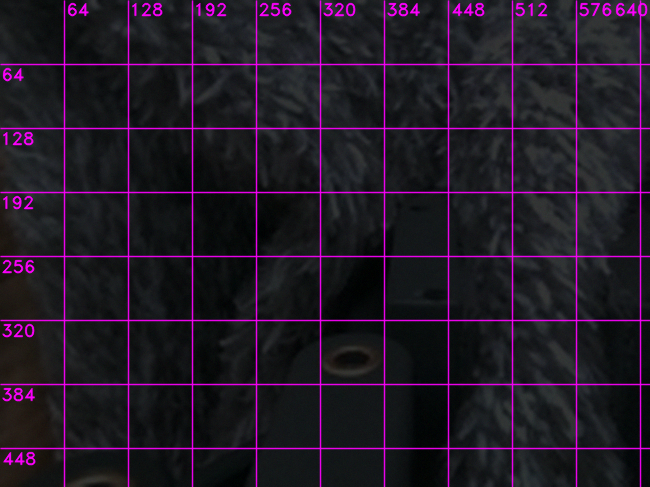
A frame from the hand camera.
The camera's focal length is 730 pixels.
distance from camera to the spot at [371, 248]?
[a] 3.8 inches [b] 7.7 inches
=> [a] 3.8 inches
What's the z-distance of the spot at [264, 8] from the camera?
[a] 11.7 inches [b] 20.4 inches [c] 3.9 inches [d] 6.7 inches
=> [c] 3.9 inches
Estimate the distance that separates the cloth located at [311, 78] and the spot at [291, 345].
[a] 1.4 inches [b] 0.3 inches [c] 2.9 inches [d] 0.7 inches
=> [a] 1.4 inches
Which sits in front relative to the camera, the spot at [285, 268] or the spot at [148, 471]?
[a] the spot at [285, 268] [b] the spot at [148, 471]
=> [b] the spot at [148, 471]
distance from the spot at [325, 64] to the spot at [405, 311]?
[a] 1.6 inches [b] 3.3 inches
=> [a] 1.6 inches
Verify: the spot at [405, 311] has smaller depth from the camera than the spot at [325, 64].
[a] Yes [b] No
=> [a] Yes
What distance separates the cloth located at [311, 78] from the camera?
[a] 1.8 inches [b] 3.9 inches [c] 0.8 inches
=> [b] 3.9 inches
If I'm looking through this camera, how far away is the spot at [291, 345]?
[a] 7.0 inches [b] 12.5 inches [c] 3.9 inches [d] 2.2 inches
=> [c] 3.9 inches
